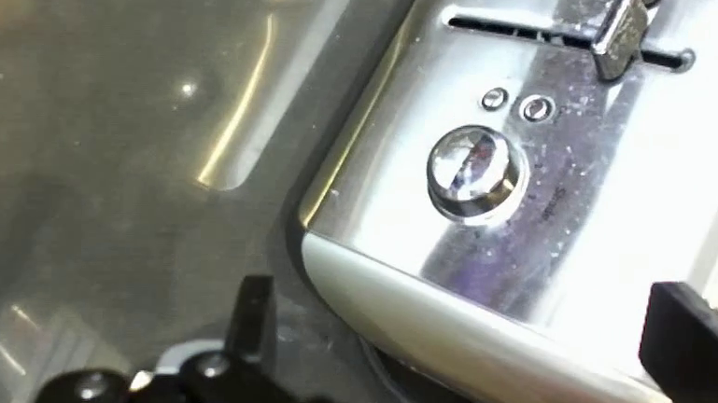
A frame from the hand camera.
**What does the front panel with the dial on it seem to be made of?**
It looks like shiny, brushed metal.

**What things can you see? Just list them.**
A toaster, a grey surface and dark gripper parts.

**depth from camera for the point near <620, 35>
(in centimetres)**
26.1cm.

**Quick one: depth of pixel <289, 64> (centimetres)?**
32.6cm.

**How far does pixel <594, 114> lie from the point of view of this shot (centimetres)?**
27.5cm.

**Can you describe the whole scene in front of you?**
A shiny toaster sits on a dark, glossy grey surface that reflects the lights above. Its front has a round dial, two small buttons and a lever in a slot. Dark parts that look like my gripper show along the bottom and right edges.

